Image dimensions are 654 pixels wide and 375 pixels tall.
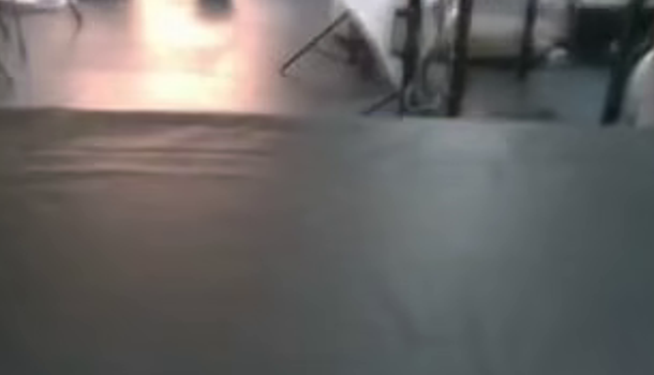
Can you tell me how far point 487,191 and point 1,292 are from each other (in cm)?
26.2

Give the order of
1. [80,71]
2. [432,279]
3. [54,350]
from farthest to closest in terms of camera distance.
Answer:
[80,71], [432,279], [54,350]

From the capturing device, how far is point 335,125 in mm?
494

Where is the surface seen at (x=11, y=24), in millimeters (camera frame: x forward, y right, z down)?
(4101, -1801, -920)

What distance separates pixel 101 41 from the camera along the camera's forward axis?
3853mm

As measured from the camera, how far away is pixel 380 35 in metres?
3.144

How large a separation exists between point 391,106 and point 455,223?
2.622 meters

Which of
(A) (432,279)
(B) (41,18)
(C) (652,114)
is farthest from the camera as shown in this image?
(B) (41,18)

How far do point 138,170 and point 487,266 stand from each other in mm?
217

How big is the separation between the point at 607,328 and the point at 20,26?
14.201ft

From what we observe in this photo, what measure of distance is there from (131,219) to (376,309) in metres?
0.148

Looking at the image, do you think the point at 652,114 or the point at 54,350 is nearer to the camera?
the point at 54,350

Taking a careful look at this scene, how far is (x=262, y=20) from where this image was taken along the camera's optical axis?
14.058 ft

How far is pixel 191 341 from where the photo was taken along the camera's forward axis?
28.3 centimetres

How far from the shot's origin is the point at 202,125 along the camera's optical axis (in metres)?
0.494

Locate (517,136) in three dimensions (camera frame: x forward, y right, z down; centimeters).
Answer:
(48.3, 12.7, -3.3)

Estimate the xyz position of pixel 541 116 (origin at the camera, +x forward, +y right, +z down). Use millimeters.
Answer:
(2859, 842, -270)

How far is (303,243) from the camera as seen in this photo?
35.3 cm

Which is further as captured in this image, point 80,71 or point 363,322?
point 80,71

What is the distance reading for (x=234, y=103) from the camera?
9.867ft

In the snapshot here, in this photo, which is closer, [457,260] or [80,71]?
[457,260]

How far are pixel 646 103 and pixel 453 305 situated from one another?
1.413 meters

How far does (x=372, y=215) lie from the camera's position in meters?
0.379
